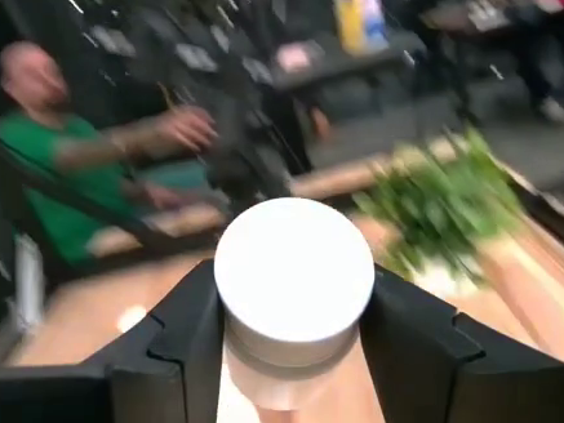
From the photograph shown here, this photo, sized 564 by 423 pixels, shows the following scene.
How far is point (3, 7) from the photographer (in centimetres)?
236.2

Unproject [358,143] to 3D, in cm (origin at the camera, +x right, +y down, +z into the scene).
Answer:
(59.7, -53.5, 334.1)

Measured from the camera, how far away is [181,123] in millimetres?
1164

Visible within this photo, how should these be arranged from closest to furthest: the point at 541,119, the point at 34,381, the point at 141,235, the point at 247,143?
the point at 34,381 < the point at 247,143 < the point at 141,235 < the point at 541,119

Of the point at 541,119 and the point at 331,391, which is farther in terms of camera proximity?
the point at 541,119

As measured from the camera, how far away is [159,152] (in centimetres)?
122.1

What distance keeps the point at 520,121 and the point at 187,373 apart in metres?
3.489

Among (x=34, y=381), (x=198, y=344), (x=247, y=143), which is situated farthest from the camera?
(x=247, y=143)

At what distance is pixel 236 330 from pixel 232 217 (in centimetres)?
59.8

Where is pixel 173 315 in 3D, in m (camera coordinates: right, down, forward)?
(-0.019, 0.018, 0.073)

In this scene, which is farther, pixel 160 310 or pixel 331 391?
pixel 331 391

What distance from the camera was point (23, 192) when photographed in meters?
0.653

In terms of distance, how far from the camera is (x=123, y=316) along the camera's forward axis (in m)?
0.599

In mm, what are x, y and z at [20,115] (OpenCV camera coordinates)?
(-965, -354, 1473)

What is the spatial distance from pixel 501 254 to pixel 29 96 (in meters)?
1.577

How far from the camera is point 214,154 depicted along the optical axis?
61.9cm

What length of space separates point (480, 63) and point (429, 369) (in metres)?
3.465

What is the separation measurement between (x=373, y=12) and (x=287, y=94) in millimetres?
311

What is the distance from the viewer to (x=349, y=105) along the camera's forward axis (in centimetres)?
369.7

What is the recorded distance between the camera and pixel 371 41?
3.752 ft

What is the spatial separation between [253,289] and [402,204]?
1.224ft

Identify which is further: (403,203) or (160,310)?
(403,203)

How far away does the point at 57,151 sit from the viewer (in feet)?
4.354
